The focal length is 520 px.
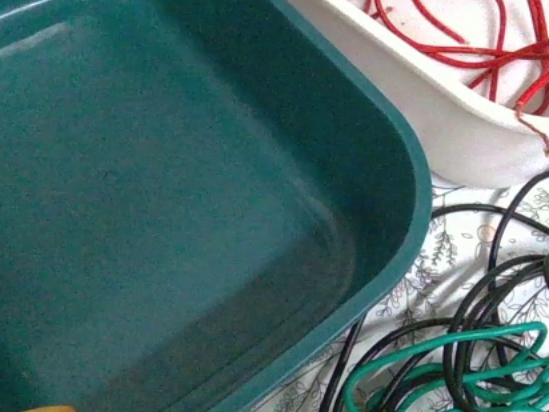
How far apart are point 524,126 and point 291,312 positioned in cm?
10.9

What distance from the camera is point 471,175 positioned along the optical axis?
0.22 metres

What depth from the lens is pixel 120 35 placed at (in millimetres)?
271

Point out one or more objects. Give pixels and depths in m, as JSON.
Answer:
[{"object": "white tray", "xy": [460, 139], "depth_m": 0.195}, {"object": "teal tray", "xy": [340, 78], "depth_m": 0.183}]

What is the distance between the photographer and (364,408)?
0.19 metres

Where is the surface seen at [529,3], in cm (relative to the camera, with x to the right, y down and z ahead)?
(13.8, -10.9, 27.5)

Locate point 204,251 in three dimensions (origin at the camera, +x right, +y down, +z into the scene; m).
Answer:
(-0.028, 0.019, 0.215)

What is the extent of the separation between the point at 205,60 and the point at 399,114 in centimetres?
12.2

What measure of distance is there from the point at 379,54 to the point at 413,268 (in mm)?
88

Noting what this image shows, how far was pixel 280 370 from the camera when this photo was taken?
131 millimetres

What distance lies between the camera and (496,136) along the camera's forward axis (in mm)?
182

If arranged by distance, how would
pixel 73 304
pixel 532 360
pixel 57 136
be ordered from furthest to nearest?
1. pixel 57 136
2. pixel 73 304
3. pixel 532 360

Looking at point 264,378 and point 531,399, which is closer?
point 264,378

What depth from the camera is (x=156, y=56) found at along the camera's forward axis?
265 mm

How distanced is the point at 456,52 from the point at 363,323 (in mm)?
158

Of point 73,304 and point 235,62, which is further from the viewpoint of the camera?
point 235,62

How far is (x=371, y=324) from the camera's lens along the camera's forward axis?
0.20 m

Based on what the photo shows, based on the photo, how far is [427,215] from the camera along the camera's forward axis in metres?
0.15
